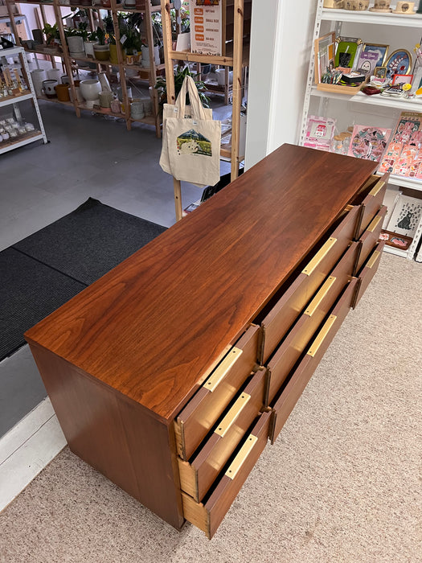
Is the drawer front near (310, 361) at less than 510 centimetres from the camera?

yes

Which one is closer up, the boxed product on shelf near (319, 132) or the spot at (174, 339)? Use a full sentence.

Between the boxed product on shelf near (319, 132) and the spot at (174, 339), the lens is nearest to the spot at (174, 339).

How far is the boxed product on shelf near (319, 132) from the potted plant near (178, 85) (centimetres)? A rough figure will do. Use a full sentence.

A straight line from the boxed product on shelf near (319, 132) to the potted plant near (178, 85) would be 128 centimetres long.

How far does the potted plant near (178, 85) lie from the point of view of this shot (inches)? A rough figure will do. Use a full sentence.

From the lens, the potted plant near (178, 85) is about 168 inches away.

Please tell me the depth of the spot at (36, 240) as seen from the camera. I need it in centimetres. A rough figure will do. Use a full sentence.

In camera coordinates, the spot at (36, 240) has a depth of 370 centimetres.

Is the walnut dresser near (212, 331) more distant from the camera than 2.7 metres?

no

